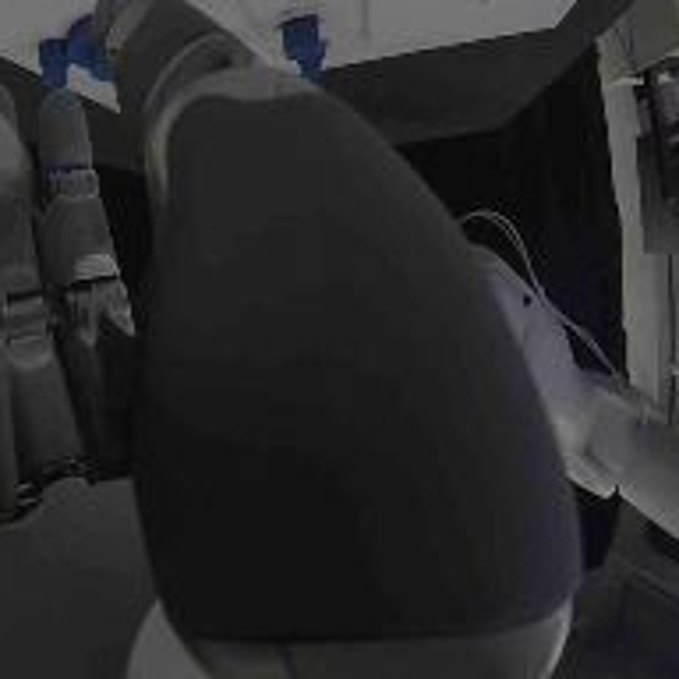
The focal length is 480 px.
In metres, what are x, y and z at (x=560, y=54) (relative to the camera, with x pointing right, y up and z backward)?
(0.235, 0.206, -0.430)

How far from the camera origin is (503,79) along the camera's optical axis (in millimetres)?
480

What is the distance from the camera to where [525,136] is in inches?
56.90

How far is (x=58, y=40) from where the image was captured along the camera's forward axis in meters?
0.199

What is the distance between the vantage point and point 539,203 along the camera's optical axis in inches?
56.27

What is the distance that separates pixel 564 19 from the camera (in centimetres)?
33.6

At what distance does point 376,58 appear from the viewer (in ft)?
1.125

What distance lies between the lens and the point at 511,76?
473 millimetres

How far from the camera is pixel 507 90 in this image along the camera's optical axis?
1.732 ft

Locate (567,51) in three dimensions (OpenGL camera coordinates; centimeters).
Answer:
(23.8, 20.4, -42.1)

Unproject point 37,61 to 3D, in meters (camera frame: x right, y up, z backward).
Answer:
(-0.177, 0.132, -0.221)

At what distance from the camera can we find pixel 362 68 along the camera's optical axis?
36.6 centimetres
